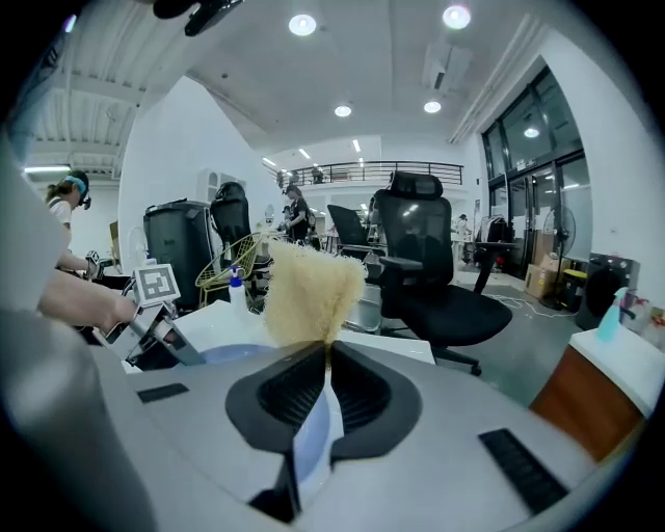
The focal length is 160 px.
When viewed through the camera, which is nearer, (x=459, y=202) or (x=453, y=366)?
(x=453, y=366)

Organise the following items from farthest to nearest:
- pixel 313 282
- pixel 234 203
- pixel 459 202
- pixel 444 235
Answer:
pixel 459 202
pixel 234 203
pixel 444 235
pixel 313 282

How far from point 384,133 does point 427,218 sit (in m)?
5.893

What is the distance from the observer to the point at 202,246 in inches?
47.99

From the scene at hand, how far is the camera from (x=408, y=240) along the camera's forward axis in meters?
0.817

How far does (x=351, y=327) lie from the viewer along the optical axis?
1193mm

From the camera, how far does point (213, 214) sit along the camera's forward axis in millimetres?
1220

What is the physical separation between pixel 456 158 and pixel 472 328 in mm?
6498

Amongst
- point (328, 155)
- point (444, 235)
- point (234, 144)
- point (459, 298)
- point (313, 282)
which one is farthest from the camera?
point (328, 155)

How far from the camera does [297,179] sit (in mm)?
5902

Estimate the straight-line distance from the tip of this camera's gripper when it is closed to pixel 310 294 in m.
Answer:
0.033

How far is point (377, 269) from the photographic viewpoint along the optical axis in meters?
1.260

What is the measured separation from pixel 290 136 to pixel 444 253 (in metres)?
6.862

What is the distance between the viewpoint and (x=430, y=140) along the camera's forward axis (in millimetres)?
4056

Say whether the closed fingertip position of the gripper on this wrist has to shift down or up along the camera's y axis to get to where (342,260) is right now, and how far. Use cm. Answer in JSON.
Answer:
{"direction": "up", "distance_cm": 5.6}

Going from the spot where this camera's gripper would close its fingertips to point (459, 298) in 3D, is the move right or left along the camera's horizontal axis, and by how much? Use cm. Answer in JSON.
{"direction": "right", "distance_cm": 61.0}

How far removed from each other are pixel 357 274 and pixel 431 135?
6.876 meters

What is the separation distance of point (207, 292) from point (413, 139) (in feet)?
22.123

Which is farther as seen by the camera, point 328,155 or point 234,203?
point 328,155

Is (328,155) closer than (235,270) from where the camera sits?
No

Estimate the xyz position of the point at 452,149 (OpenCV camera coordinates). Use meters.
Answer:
(4.204, -3.985, 3.876)

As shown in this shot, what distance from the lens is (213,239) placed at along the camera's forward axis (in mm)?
1366

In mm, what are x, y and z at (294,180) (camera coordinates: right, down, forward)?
(-1491, -3445, 5907)

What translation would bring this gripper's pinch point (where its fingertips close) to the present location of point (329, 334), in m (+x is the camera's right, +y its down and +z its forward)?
(0.006, -0.002, 0.001)

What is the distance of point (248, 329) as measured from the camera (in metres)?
0.380

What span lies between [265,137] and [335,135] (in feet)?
9.337

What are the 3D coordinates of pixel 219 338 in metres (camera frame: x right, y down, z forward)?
(-0.303, 0.202, 0.353)
